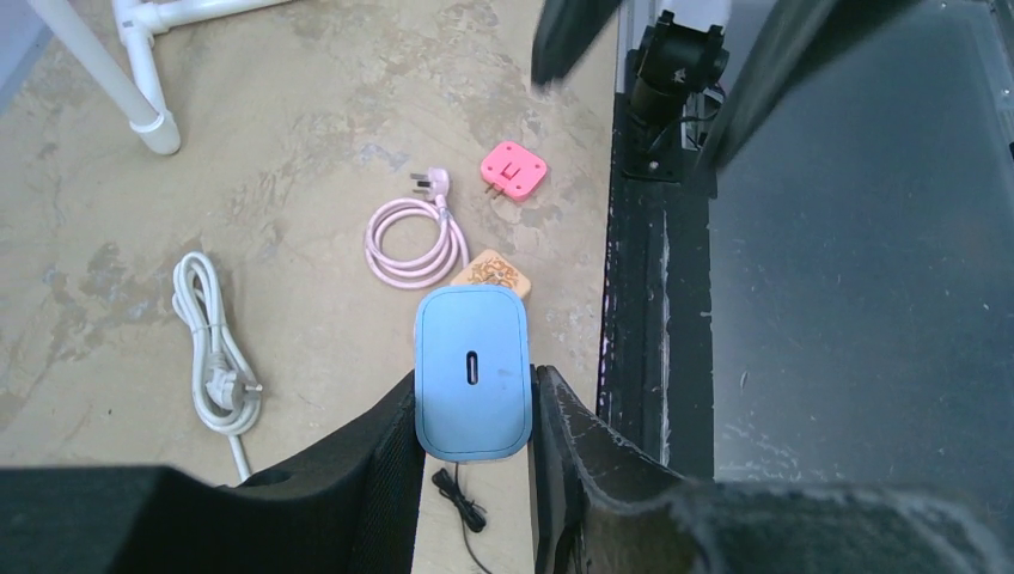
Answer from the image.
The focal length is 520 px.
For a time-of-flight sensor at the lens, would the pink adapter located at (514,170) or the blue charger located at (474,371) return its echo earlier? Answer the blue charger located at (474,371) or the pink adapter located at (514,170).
the blue charger
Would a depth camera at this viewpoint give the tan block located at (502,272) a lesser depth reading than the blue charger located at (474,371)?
no
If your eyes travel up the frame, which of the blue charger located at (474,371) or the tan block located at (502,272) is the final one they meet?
the tan block
